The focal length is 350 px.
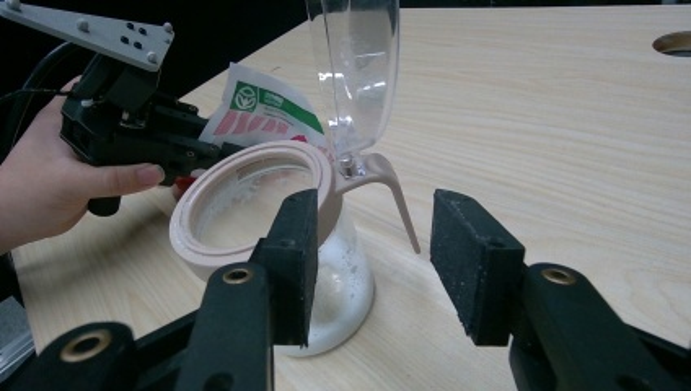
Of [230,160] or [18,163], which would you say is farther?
[18,163]

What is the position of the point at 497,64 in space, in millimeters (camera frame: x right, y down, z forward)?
(159, -137, 363)

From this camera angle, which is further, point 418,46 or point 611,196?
point 418,46

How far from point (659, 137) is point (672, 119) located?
0.077ft

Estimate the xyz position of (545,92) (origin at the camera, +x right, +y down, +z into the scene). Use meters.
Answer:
(0.178, -0.092, 0.310)

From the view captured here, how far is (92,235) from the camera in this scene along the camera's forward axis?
34.3cm

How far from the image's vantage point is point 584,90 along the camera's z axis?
0.978ft

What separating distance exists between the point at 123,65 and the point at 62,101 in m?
0.074

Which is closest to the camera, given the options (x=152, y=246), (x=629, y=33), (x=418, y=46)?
(x=152, y=246)

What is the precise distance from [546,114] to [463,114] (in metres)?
0.066

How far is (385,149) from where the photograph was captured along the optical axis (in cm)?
31.4

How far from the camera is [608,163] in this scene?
0.776 ft

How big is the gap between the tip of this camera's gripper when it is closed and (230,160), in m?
0.106

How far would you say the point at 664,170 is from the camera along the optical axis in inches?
8.72

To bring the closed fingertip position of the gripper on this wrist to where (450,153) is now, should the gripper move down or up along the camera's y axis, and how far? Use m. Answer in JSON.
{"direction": "up", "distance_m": 0.043}

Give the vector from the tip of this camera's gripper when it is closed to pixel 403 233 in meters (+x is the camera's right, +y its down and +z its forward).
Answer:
(0.032, 0.017, 0.130)

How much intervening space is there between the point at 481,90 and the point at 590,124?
10.2 centimetres

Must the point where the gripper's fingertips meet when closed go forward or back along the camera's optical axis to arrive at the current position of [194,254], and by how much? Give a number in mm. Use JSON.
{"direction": "forward", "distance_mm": 33}

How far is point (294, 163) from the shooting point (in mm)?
184

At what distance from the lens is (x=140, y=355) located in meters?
0.060

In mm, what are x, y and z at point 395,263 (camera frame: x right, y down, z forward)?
(33, 43, 227)

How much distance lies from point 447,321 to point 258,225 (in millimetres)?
115

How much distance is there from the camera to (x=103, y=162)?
0.236m

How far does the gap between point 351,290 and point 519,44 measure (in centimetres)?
34.3

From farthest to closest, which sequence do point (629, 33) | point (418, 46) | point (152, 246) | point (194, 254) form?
point (418, 46), point (629, 33), point (152, 246), point (194, 254)

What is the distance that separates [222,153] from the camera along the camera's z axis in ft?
0.925
